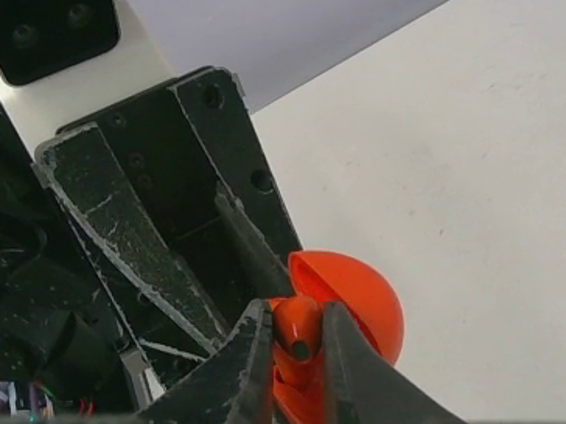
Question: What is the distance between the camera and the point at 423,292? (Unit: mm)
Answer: Roughly 461 mm.

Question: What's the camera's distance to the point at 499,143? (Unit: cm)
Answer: I'd say 54 cm.

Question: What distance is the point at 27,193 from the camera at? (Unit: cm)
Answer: 29 cm, roughly.

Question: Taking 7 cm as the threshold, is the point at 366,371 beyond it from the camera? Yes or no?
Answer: Yes.

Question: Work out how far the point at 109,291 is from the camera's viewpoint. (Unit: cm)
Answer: Its depth is about 21 cm.

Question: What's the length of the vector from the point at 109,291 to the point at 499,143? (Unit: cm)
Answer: About 42 cm apart.

